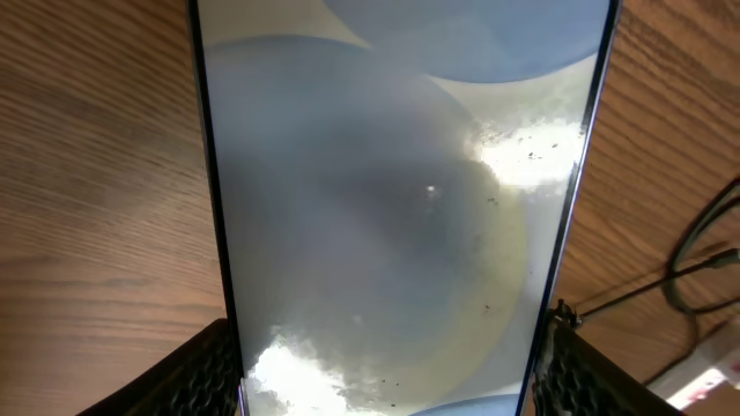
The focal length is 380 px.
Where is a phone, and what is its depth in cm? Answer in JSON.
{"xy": [399, 110], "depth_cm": 7.3}
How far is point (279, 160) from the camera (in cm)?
7.6
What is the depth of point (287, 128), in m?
0.073
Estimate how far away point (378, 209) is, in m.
0.081
